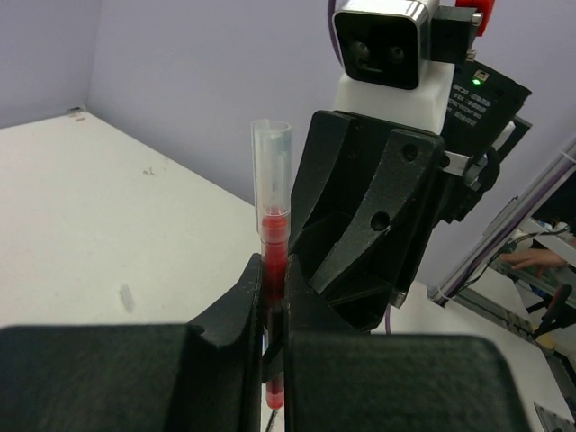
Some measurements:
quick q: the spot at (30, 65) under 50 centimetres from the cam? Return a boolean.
False

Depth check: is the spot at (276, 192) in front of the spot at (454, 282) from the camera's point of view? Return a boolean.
True

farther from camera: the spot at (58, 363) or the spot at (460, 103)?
The spot at (460, 103)

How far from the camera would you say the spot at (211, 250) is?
About 67.7 centimetres

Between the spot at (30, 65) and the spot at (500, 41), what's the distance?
About 92.5 centimetres

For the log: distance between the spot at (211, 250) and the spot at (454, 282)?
About 57.1 centimetres

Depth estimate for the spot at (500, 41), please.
About 63.4 centimetres

